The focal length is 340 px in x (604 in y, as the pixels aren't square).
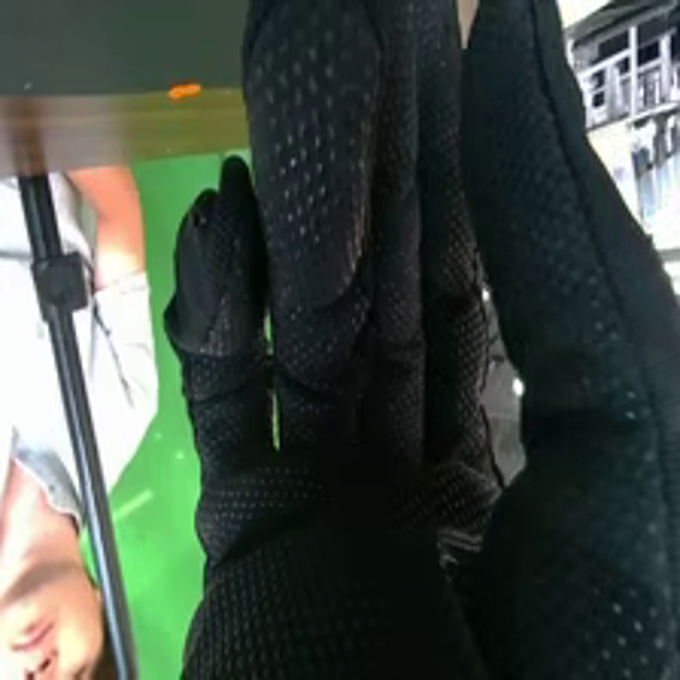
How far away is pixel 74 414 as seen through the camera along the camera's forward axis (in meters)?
0.355

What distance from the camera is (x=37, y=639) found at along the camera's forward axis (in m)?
0.587

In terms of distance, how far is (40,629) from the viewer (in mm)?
590

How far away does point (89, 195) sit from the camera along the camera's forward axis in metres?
0.656

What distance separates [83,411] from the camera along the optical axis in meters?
0.360
